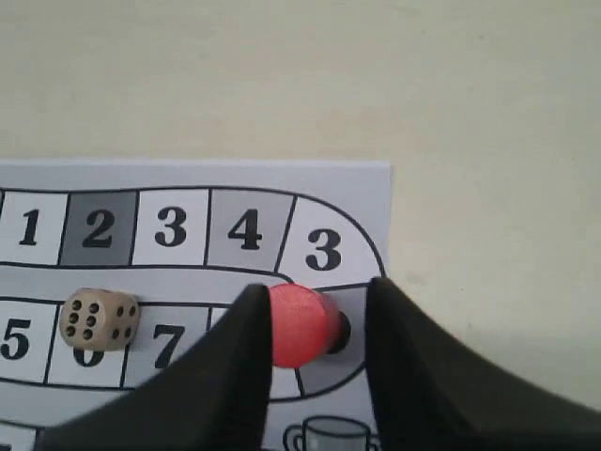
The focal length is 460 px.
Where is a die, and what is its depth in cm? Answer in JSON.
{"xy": [99, 318], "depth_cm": 23.3}
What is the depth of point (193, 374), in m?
0.074
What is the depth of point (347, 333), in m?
0.240
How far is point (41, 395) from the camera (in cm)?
26.2
